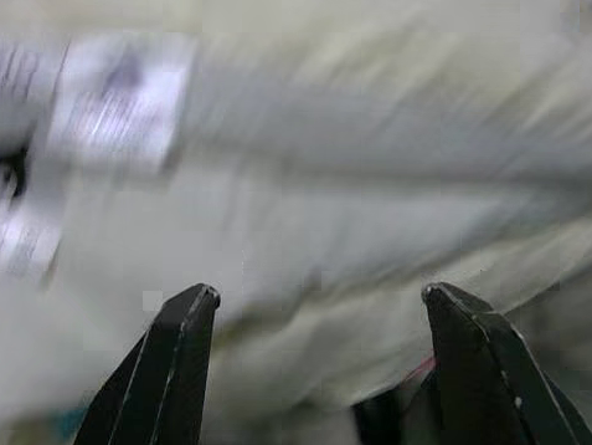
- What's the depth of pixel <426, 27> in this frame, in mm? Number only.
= 206
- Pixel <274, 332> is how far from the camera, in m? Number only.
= 0.261
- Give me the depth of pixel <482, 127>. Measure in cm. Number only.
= 22.8
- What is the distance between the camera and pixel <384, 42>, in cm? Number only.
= 19.8
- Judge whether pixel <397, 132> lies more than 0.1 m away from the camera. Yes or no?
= Yes
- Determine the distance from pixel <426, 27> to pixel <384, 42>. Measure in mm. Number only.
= 21
